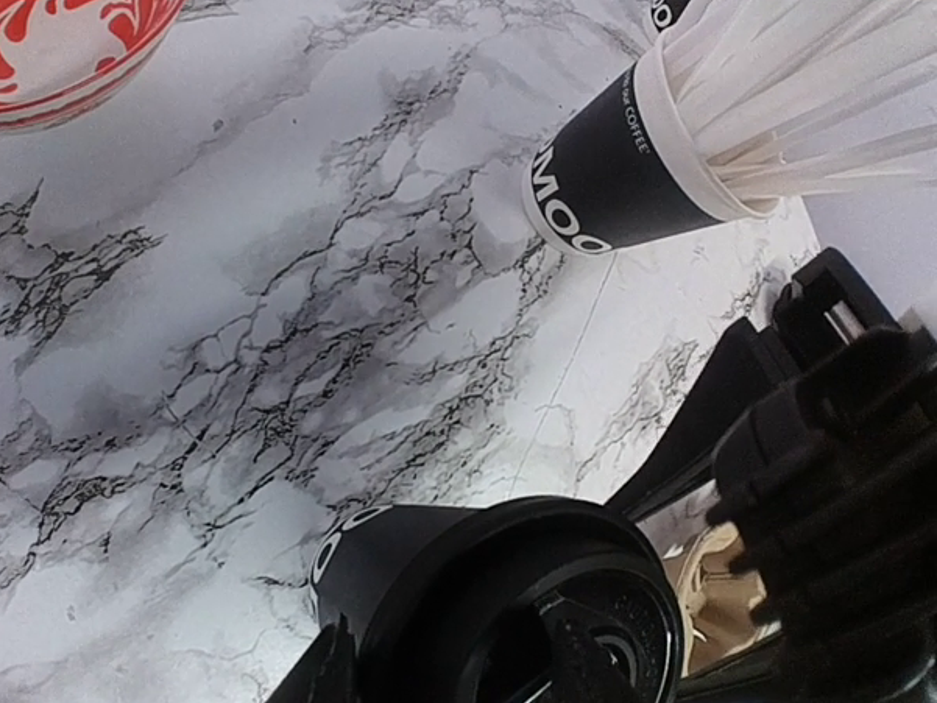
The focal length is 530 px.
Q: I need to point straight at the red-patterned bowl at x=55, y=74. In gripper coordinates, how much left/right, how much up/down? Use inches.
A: Shift 6.2 inches to the left and 5.3 inches up.
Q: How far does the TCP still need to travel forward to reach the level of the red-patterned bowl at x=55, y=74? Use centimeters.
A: Looks like 11.8 centimeters.
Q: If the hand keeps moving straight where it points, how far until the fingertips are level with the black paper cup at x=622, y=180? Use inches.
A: The black paper cup at x=622, y=180: 5.9 inches.
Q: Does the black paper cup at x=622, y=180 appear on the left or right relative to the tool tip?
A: Going by the photo, right.
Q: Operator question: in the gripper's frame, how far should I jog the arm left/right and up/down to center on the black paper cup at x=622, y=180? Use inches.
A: To line the gripper up with the black paper cup at x=622, y=180 in its own frame, it should move 2.7 inches to the right and 3.0 inches up.
